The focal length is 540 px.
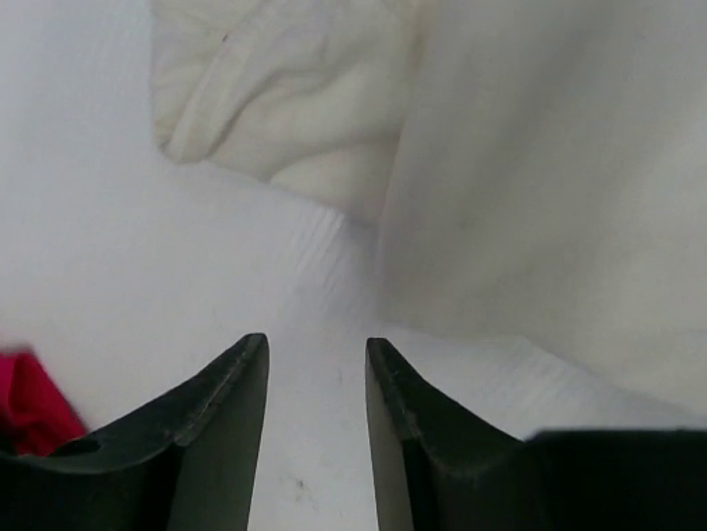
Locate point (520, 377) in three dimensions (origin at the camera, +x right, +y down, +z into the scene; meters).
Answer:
(0.062, 0.042, 0.203)

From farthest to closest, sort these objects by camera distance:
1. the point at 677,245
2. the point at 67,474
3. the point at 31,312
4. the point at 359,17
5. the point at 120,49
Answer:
1. the point at 31,312
2. the point at 120,49
3. the point at 359,17
4. the point at 677,245
5. the point at 67,474

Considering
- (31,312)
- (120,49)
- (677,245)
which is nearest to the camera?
(677,245)

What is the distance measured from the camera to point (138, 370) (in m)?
0.242

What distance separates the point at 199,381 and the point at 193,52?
0.133 m

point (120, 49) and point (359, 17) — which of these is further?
point (120, 49)

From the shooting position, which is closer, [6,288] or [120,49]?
[120,49]

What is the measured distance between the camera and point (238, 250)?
0.697 ft

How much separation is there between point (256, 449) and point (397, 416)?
60mm

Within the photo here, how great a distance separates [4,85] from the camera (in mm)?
212

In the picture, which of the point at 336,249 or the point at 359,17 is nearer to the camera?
the point at 359,17

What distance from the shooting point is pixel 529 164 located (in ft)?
0.539

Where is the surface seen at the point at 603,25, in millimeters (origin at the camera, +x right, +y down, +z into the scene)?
(71, -68, 157)

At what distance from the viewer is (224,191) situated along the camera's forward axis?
0.675 feet

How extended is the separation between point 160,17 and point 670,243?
180 mm

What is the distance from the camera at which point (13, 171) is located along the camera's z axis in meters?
0.223

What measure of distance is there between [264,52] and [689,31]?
12.7cm

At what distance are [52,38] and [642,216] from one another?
0.213 metres

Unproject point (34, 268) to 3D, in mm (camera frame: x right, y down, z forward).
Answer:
(-143, 2, 236)

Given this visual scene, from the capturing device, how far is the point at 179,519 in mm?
68

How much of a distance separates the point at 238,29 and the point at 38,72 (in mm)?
86

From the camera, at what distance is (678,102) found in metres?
0.154

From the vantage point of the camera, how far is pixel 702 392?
0.519 ft
